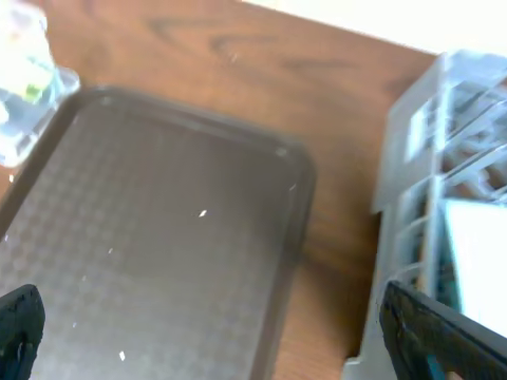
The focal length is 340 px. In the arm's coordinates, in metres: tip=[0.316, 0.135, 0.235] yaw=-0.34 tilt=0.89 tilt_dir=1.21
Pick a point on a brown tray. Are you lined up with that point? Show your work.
Brown tray: pixel (144, 211)
Spot straight below the gripper: (201, 345)
Offset right in the picture ≈ -0.061 m
Offset up in the picture ≈ 0.128 m
Picture right, in the arm's axes = (cos(yaw), sin(yaw)) = (cos(-0.34), sin(-0.34)) = (0.943, -0.333)
Picture up, in the arm's axes = (-sin(yaw), cos(yaw)) = (0.333, 0.943)
Move = offset right * picture right + offset up * picture up = -0.061 * (0.943, -0.333) + 0.128 * (0.333, 0.943) = (-0.015, 0.141) m
Target = tip + move = (0.316, 0.135) + (-0.015, 0.141) = (0.301, 0.276) m
Distance to move = sqrt((-0.015)^2 + 0.141^2) = 0.142 m
Lined up (within 0.02 m)? 0.142 >= 0.02, so no
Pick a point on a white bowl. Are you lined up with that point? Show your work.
White bowl: pixel (493, 248)
Spot straight below the gripper: (201, 345)
Offset right in the picture ≈ 0.200 m
Offset up in the picture ≈ 0.057 m
Picture right, in the arm's axes = (cos(yaw), sin(yaw)) = (cos(-0.34), sin(-0.34)) = (0.943, -0.333)
Picture up, in the arm's axes = (-sin(yaw), cos(yaw)) = (0.333, 0.943)
Move = offset right * picture right + offset up * picture up = 0.200 * (0.943, -0.333) + 0.057 * (0.333, 0.943) = (0.208, -0.013) m
Target = tip + move = (0.316, 0.135) + (0.208, -0.013) = (0.524, 0.122) m
Distance to move = sqrt(0.208^2 + (-0.013)^2) = 0.208 m
Lined up (within 0.02 m)? 0.208 >= 0.02, so no
